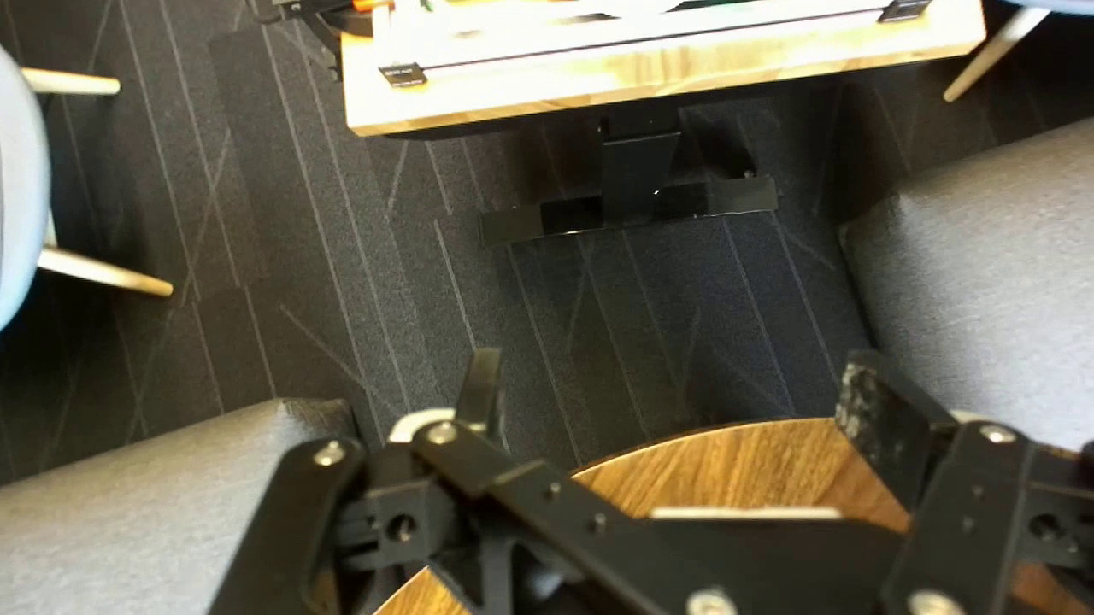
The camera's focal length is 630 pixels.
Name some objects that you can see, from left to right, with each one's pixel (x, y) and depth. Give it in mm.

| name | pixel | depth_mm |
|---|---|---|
| light blue chair | [27, 238] | 1073 |
| gray upholstered ottoman | [155, 525] | 1070 |
| gray upholstered ottoman | [976, 276] | 1024 |

